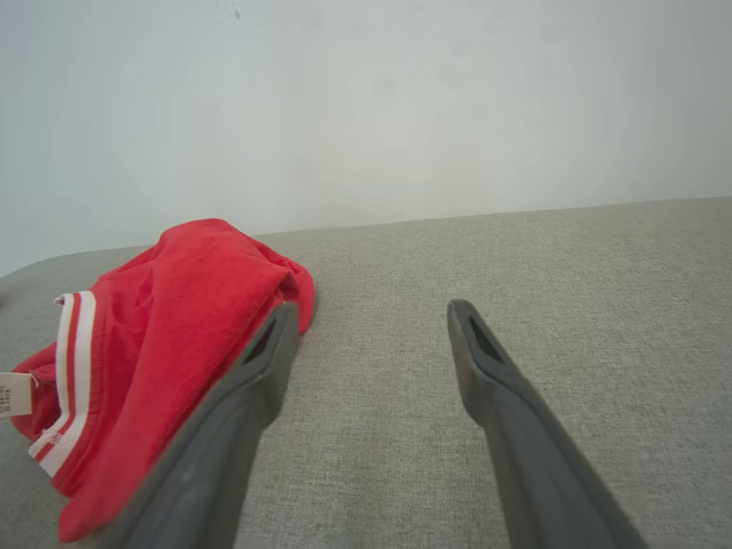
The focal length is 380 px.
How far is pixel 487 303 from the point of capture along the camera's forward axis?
0.822 ft

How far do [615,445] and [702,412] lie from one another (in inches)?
1.87

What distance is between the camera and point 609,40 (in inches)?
16.15

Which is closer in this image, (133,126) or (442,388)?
(442,388)

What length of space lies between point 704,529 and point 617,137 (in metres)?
0.472

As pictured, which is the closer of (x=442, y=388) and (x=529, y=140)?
(x=442, y=388)

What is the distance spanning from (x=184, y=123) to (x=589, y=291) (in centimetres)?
57.4

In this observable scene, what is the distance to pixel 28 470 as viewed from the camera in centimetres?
21.4

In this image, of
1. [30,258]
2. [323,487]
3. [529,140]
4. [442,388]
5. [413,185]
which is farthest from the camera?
[30,258]

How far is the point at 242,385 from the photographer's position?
0.260 feet

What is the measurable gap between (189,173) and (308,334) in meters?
0.468

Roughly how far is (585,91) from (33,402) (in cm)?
58.9

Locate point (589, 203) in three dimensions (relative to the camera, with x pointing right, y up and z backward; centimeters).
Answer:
(31.5, 10.0, -51.2)

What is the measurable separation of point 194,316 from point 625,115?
531mm

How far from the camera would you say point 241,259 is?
223mm

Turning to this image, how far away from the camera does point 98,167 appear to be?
2.070 ft

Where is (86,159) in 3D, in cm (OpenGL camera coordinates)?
(-46.0, 18.9, -62.8)

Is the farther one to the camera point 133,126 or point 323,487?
point 133,126

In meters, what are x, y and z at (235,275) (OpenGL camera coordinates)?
(-0.073, -0.001, -0.215)

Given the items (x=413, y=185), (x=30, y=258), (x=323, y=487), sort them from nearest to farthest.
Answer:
(x=323, y=487)
(x=413, y=185)
(x=30, y=258)

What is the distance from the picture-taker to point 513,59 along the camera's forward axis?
44.1 cm

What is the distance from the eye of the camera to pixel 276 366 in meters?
0.087

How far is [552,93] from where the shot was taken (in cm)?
45.2
